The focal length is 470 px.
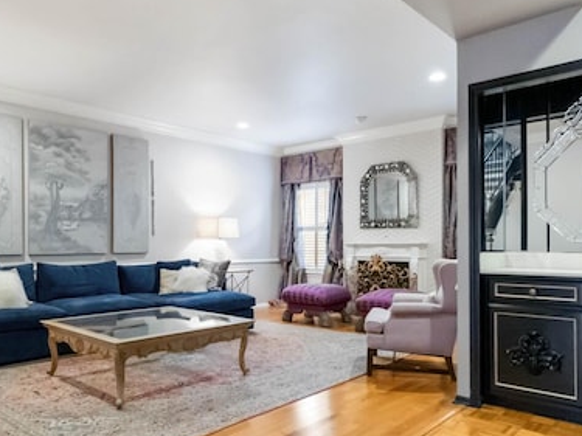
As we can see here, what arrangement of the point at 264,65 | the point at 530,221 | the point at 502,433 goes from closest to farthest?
the point at 502,433 → the point at 530,221 → the point at 264,65

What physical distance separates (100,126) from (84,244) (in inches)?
57.6

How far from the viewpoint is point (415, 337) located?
367 centimetres

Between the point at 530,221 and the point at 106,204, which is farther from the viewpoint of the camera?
the point at 106,204

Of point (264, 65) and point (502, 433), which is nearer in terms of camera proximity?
point (502, 433)

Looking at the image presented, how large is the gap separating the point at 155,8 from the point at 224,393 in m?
2.71

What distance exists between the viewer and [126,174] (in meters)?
5.99

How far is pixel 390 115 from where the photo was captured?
20.5 feet

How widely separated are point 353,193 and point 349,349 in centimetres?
318

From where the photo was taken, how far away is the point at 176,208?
6607mm

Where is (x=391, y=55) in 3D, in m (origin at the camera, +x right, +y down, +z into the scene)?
(0.87, -1.40, 4.27)

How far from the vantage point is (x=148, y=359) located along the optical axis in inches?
164

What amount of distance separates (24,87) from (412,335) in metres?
4.55

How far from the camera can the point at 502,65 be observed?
3082 millimetres

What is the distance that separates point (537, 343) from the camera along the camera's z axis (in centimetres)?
283

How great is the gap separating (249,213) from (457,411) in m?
5.20

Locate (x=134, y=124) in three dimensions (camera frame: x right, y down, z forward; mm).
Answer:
(-2010, -1174, 6138)

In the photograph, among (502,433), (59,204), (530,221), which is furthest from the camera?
(59,204)

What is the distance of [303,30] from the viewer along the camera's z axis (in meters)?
3.74

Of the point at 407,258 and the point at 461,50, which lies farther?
the point at 407,258

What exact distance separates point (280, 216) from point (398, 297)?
14.2 feet

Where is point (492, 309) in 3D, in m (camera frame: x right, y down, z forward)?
(1.29, 0.59, 3.02)

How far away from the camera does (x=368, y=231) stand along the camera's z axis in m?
7.06
